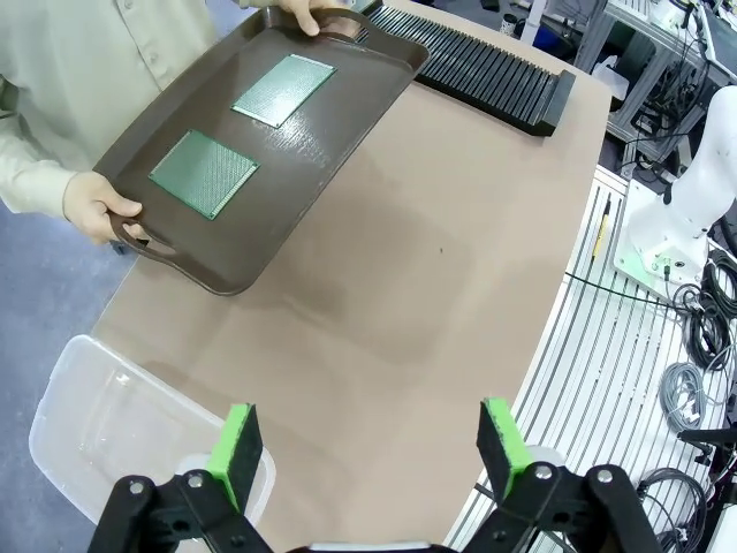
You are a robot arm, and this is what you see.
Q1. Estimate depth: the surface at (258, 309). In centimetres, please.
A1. 56.4

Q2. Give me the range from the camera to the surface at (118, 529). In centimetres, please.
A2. 6.8

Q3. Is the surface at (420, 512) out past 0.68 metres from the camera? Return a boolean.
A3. False

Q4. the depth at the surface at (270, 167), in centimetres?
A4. 42.5

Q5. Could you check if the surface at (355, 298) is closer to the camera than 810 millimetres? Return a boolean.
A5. True

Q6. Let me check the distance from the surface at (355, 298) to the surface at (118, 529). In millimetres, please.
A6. 506

